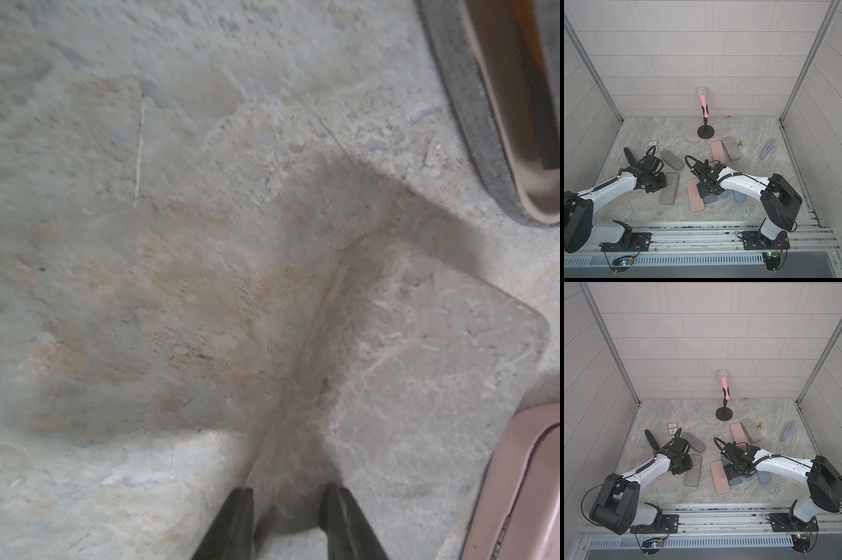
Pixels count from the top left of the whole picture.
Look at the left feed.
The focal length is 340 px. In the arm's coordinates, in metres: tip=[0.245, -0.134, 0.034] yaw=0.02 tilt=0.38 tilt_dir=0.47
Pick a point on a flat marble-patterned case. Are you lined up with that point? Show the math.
Flat marble-patterned case: at (425, 368)
Spot straight below the gripper: (291, 499)
Offset right in the picture ≈ 0.037 m
Offset up in the picture ≈ 0.034 m
Picture right, in the arm's axes = (cos(yaw), sin(yaw)) = (cos(0.02), sin(0.02)) = (1.000, 0.020)
Picture up, in the arm's axes = (-sin(yaw), cos(yaw)) = (-0.020, 1.000)
Move = offset right * picture right + offset up * picture up = 0.037 * (1.000, 0.020) + 0.034 * (-0.020, 1.000) = (0.036, 0.035) m
Goal = tip + move = (0.245, -0.134) + (0.036, 0.035) = (0.281, -0.099) m
Length of the move = sqrt(0.036^2 + 0.035^2) = 0.050 m
Lined up (within 0.02 m)? 0.050 >= 0.02, so no
